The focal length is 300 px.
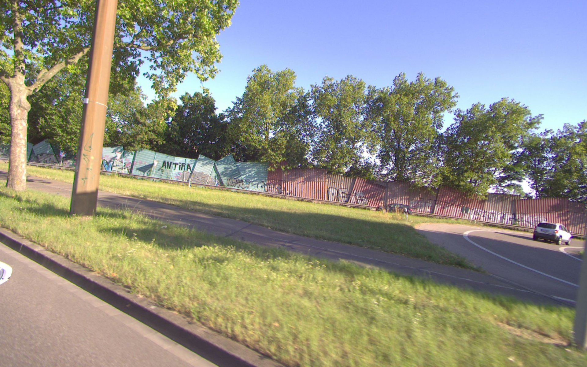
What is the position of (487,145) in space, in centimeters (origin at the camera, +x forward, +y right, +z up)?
(3955, 2526, 586)

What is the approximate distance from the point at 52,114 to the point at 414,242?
177 feet

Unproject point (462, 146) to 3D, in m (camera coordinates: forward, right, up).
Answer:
(40.92, 22.77, 5.88)

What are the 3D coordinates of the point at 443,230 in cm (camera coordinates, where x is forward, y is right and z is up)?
(2091, 1028, -260)

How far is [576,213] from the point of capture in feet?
135

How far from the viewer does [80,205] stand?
701cm

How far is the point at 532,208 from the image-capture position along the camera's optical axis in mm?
41432

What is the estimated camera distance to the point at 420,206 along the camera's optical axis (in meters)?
42.8

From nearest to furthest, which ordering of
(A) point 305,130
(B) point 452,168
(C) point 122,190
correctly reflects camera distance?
(C) point 122,190 → (A) point 305,130 → (B) point 452,168

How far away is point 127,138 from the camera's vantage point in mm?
46816

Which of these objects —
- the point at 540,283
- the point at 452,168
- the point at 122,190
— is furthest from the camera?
the point at 452,168

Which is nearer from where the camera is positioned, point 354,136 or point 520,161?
point 354,136

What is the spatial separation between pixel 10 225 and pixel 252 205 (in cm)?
1449

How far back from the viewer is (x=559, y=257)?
51.9 ft

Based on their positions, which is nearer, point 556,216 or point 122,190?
point 122,190

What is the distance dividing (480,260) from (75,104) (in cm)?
6203

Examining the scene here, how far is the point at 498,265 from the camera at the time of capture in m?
10.5

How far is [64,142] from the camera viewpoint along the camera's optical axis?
44262 mm

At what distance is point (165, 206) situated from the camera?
44.1 feet

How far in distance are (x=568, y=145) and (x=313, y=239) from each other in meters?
45.1

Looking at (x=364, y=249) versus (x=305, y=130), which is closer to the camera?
(x=364, y=249)

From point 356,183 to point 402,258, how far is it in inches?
1367

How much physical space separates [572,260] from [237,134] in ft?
131
